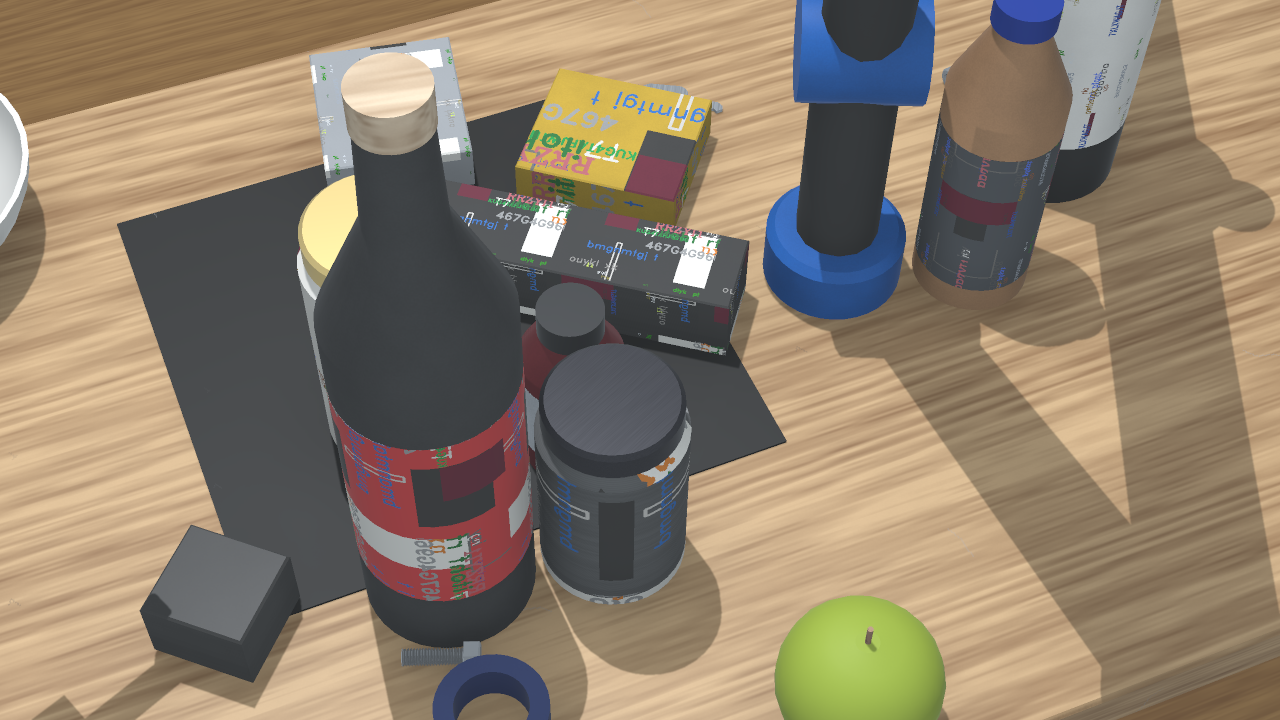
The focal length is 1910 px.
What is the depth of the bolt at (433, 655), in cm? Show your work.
True size ≈ 3.5 cm
Opposite edges: (401, 659), (481, 650)
Apparent size = sqrt((481 - 401)^2 + (659 - 650)^2) = 81 px
Depth = focal length * true size / apparent size = 1910 * 3.5 / 81 = 82.5 cm
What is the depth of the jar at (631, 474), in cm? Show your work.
True size ≈ 6.2 cm
Opposite edges: (536, 474), (688, 474)
Apparent size = 688 - 536 = 152 px
Depth = focal length * true size / apparent size = 1910 * 6.2 / 152 = 77.9 cm
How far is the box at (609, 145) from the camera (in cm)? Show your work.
True size ≈ 8.8 cm
Opposite edges: (532, 129), (698, 164)
Apparent size = sqrt((698 - 532)^2 + (164 - 129)^2) = 170 px
Depth = focal length * true size / apparent size = 1910 * 8.8 / 170 = 98.9 cm
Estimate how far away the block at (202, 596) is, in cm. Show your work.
True size ≈ 5.7 cm
Opposite edges: (157, 581), (284, 624)
Apparent size = sqrt((284 - 157)^2 + (624 - 581)^2) = 134 px
Depth = focal length * true size / apparent size = 1910 * 5.7 / 134 = 81.2 cm
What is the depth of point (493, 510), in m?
0.762
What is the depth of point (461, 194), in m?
0.943
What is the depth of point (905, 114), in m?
1.035
